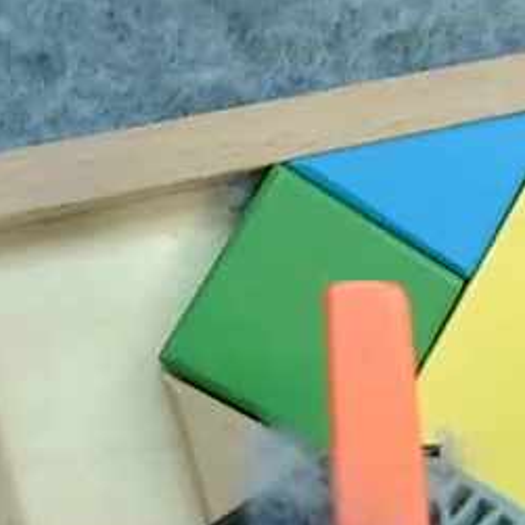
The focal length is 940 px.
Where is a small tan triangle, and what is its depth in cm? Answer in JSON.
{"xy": [220, 436], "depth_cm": 14.2}
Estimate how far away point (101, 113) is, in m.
0.15
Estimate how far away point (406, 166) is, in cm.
14.9
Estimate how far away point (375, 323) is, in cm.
10.7
